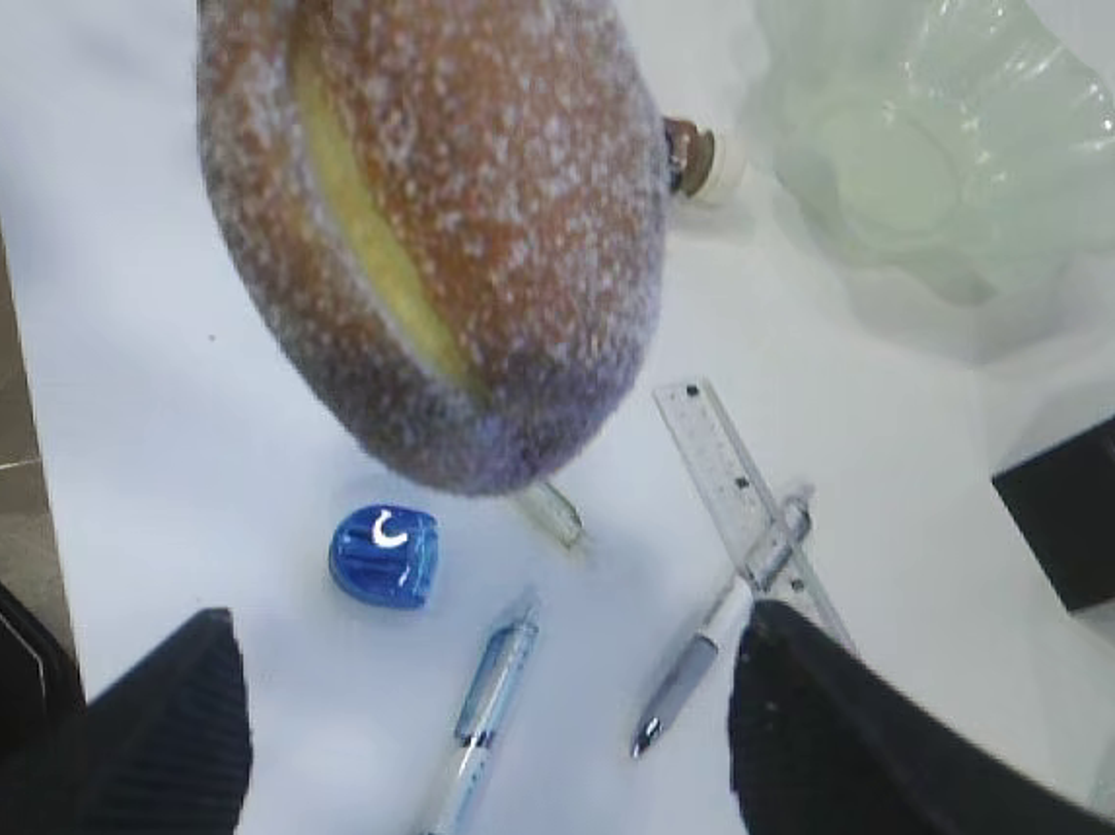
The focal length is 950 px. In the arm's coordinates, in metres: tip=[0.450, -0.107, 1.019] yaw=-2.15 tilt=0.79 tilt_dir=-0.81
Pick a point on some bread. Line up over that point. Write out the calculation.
Bread: pixel (438, 174)
Where the gripper would land: (318, 717)
Error right in the picture ≈ -0.011 m (measured in the arm's xy plane; from this camera angle, the point appears right of the landing spot)
Error up in the picture ≈ 0.051 m
Picture right, in the arm's axes = (cos(yaw), sin(yaw)) = (cos(-2.15), sin(-2.15)) = (-0.547, -0.837)
Picture up, in the arm's axes = (-sin(yaw), cos(yaw)) = (0.837, -0.547)
Move = error right × picture right + error up × picture up = -0.011 × (-0.547, -0.837) + 0.051 × (0.837, -0.547) = (0.049, -0.019) m
Target = tip + move = (0.450, -0.107) + (0.049, -0.019) = (0.499, -0.126) m
Length of the move = √(0.049² + (-0.019)²) = 0.053 m
Lined up to begin with (within 0.02 m)? 0.053 ≥ 0.02, so no
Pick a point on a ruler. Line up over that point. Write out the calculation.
Ruler: pixel (746, 510)
Where the gripper would land: (318, 717)
Error right in the picture ≈ 0.183 m
Error up in the picture ≈ 0.087 m
Picture right, in the arm's axes = (cos(yaw), sin(yaw)) = (cos(-2.15), sin(-2.15)) = (-0.547, -0.837)
Picture up, in the arm's axes = (-sin(yaw), cos(yaw)) = (0.837, -0.547)
Move = error right × picture right + error up × picture up = 0.183 × (-0.547, -0.837) + 0.087 × (0.837, -0.547) = (-0.027, -0.201) m
Target = tip + move = (0.450, -0.107) + (-0.027, -0.201) = (0.423, -0.308) m
Length of the move = √((-0.027)² + (-0.201)²) = 0.203 m
Lined up to begin with (within 0.02 m)? 0.203 ≥ 0.02, so no
